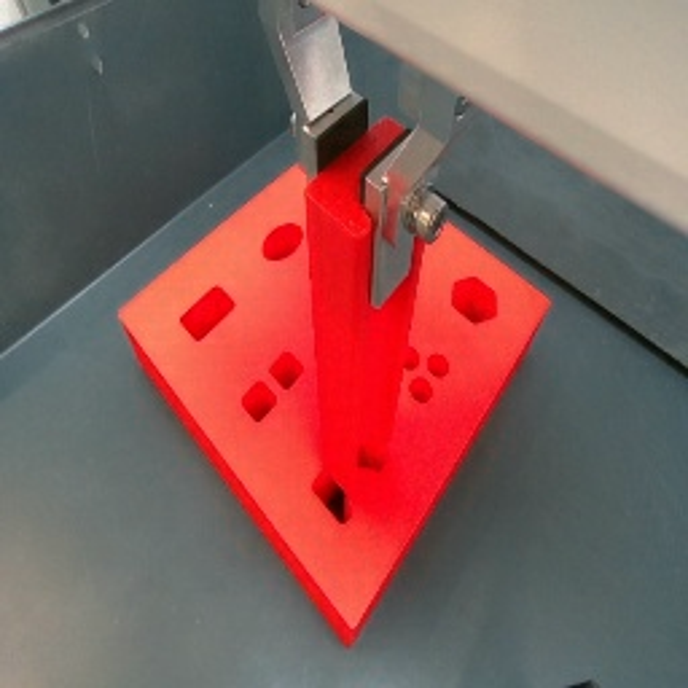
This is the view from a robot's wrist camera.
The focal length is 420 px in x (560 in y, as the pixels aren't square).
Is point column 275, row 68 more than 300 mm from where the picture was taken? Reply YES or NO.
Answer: YES
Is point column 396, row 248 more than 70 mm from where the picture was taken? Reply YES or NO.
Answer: YES
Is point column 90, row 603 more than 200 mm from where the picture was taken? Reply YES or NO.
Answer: YES
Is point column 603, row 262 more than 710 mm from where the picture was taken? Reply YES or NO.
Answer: NO
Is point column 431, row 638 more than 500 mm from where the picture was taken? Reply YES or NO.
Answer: NO
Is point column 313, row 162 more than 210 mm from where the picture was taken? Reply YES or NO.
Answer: NO
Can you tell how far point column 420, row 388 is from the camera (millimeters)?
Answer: 281
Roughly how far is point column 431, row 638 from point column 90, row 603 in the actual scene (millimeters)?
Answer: 210
